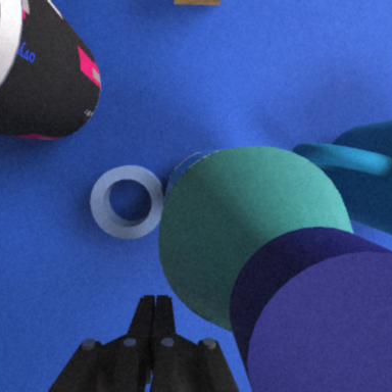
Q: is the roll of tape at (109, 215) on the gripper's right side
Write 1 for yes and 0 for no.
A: 0
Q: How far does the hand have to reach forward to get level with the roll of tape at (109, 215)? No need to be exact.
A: Roughly 5 centimeters.
